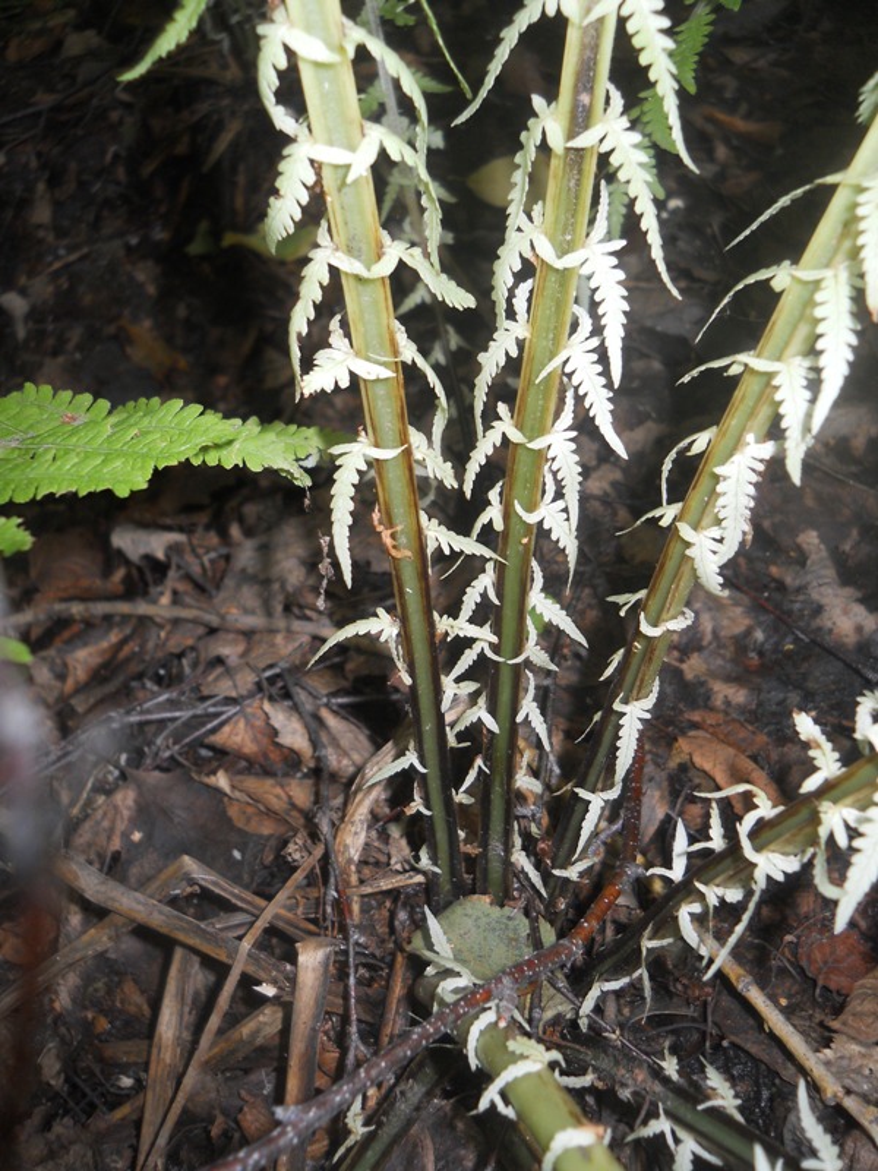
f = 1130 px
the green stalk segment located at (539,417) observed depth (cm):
32.6
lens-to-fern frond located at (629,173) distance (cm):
28.2
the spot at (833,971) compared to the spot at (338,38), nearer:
spot at (338,38)
